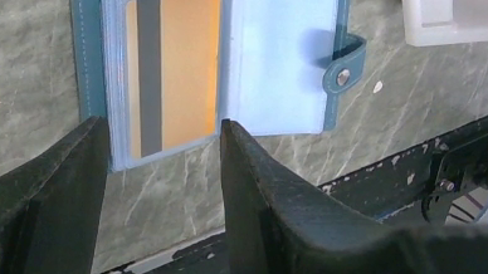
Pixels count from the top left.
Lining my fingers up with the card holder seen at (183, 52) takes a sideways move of three millimetres left.
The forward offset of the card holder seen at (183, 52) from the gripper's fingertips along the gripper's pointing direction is eighty-seven millimetres.
